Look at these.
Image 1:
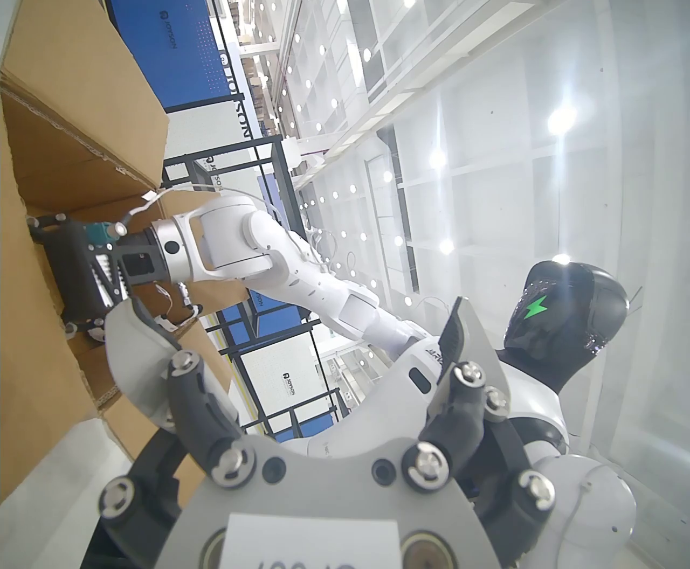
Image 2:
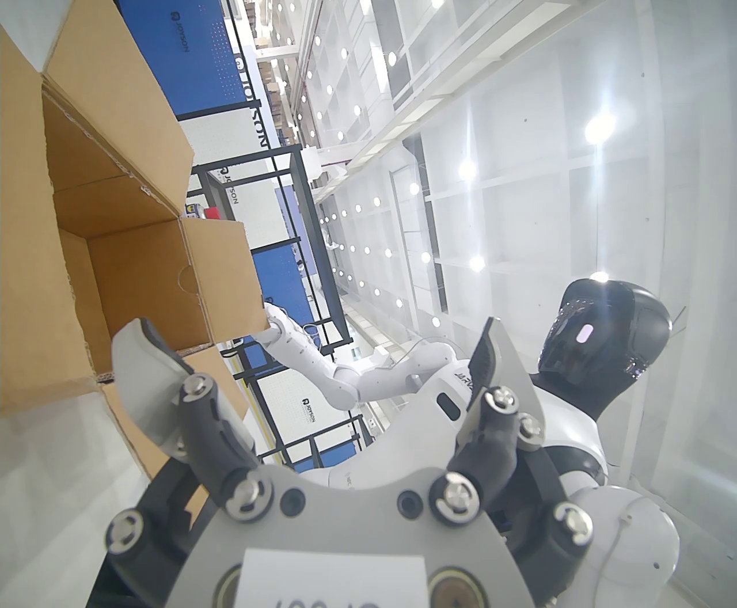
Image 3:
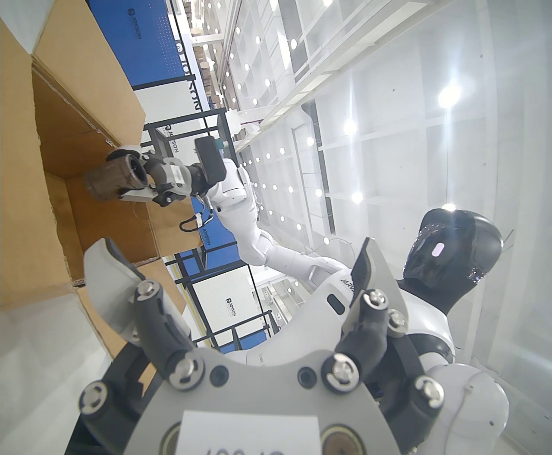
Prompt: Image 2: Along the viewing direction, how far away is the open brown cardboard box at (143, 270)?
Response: 445 mm

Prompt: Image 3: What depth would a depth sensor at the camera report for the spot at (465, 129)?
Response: 2279 mm

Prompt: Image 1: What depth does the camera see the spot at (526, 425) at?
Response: 371 mm

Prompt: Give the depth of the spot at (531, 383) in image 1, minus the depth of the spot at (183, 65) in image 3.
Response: -2061 mm

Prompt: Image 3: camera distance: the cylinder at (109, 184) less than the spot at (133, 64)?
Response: yes

